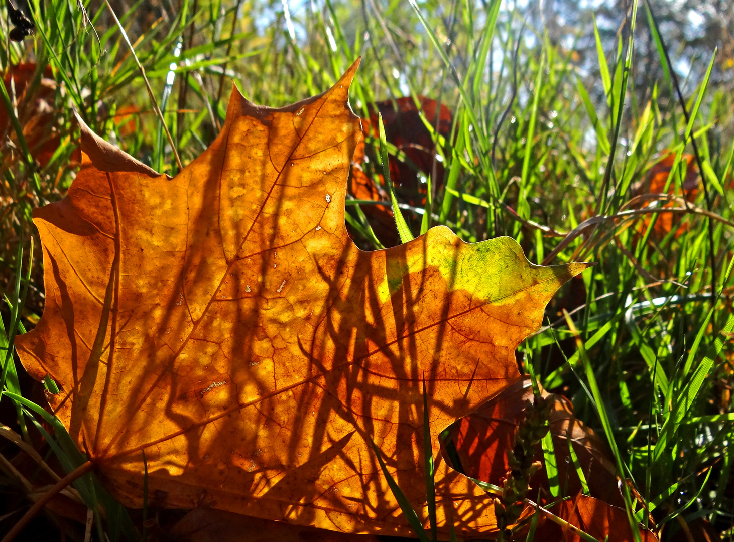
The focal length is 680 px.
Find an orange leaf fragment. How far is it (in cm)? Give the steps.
Pixel: (268, 327)
Edge pixels: (44, 261), (502, 389)
Size in the image = sqrt((502 - 44)^2 + (389 - 261)^2) = 476 px
Actual size: about 11.2 cm
Depth = focal length * actual size / size in the image = 680 * 11.2 / 476 = 16.0 cm
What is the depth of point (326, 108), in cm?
15.2
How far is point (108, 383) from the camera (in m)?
0.16
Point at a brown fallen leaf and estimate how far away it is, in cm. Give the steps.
Pixel: (499, 439)
Edge pixels: (457, 422), (613, 470)
Size in the image = sqrt((613 - 457)^2 + (470 - 422)^2) = 163 px
Actual size: about 4.4 cm
Depth = focal length * actual size / size in the image = 680 * 4.4 / 163 = 18.4 cm
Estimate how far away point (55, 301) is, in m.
0.16
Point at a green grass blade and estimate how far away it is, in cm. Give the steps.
Pixel: (390, 186)
Edge pixels: (378, 113), (404, 242)
Size in the image = sqrt((404 - 378)^2 + (242 - 113)^2) = 132 px
Actual size: about 3.6 cm
Depth = focal length * actual size / size in the image = 680 * 3.6 / 132 = 18.5 cm
